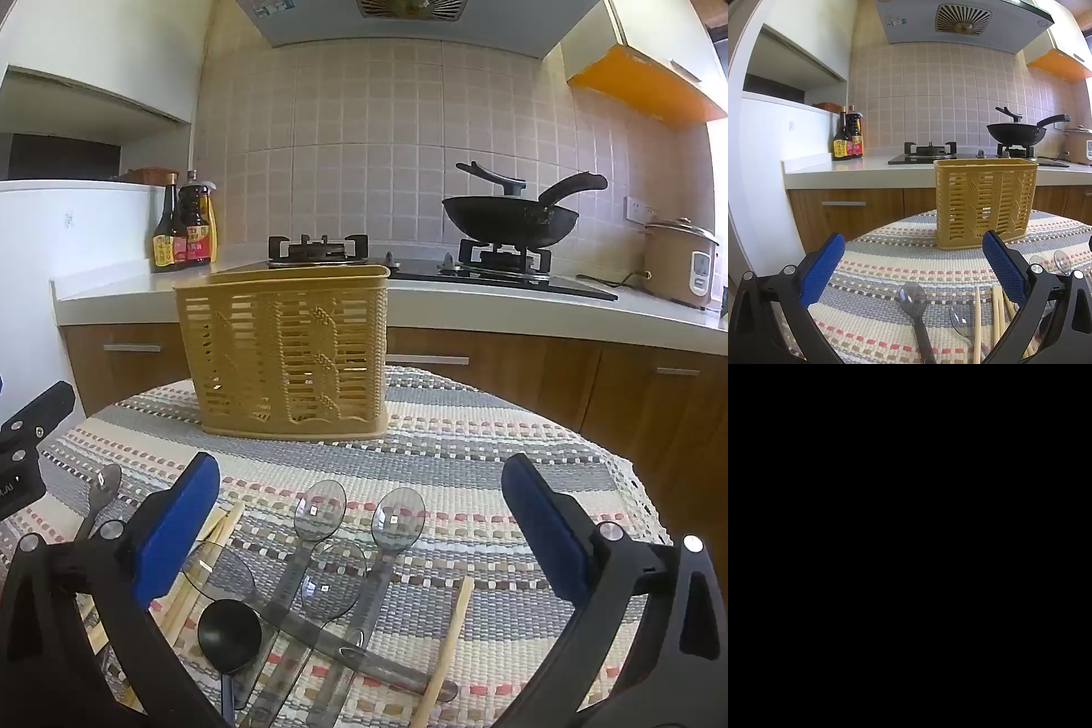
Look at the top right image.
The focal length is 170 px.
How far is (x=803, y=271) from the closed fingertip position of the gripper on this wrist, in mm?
86

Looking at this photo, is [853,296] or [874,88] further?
[874,88]

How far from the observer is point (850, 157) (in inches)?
31.25

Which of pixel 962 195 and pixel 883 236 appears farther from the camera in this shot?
pixel 883 236

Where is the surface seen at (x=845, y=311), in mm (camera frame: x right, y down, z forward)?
(-79, 157, 154)

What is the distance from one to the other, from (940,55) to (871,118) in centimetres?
60.2

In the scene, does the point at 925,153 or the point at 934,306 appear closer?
the point at 934,306

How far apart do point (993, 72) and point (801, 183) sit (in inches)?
47.17

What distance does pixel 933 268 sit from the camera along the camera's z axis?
0.23 m

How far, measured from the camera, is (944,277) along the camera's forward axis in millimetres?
214

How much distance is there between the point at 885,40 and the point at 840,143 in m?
0.78

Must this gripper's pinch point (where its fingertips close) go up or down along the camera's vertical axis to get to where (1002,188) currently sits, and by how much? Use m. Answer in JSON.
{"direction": "up", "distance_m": 0.028}

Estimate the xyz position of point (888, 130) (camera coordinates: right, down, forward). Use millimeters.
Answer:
(-126, -303, 990)

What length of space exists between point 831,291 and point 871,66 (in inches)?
45.11

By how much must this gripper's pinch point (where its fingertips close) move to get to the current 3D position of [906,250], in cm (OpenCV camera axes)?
(-0.9, 8.2, 15.3)

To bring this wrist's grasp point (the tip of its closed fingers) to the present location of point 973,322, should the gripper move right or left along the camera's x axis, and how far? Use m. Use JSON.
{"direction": "right", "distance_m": 0.066}

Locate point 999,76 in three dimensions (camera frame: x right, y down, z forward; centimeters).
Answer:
(58.1, -69.6, 85.9)

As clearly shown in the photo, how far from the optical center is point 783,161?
17.62 inches

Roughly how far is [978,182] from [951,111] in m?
0.83

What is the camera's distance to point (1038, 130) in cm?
54.7

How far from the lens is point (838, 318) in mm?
142

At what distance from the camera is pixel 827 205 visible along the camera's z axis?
47.5 centimetres

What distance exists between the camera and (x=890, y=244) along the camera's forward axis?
30.5cm

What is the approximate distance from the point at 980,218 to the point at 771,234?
1.833 feet

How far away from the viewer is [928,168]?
0.42 m

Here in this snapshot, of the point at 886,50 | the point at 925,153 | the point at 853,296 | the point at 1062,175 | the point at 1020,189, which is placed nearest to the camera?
the point at 853,296

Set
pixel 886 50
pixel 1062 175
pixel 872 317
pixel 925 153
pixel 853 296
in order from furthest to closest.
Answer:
pixel 886 50 → pixel 925 153 → pixel 1062 175 → pixel 853 296 → pixel 872 317
